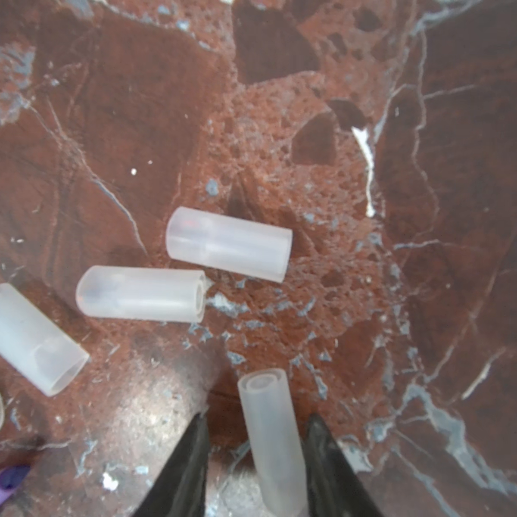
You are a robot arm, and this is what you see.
The TCP must translate sideways to align with the cap at (272, 430), by 0.8 centimetres to the right.
From where the picture was taken, the cap at (272, 430) is about 9.5 centimetres away.
